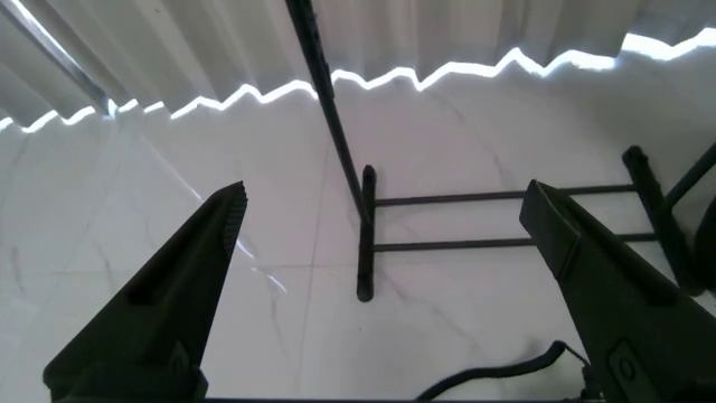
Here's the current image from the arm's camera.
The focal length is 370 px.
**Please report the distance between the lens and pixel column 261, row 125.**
In this image, the depth of pixel column 261, row 125 is roughly 126.6 cm.

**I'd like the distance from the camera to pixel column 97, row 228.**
Pixel column 97, row 228 has a depth from the camera of 115.6 cm.

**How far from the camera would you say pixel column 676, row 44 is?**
Seen from the camera, pixel column 676, row 44 lies at a depth of 111.0 cm.

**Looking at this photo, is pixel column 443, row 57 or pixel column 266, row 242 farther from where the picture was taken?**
Comparing pixel column 443, row 57 with pixel column 266, row 242, the object at greater depth is pixel column 443, row 57.

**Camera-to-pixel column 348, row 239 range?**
Relative to the camera, pixel column 348, row 239 sits at a depth of 98.8 cm.

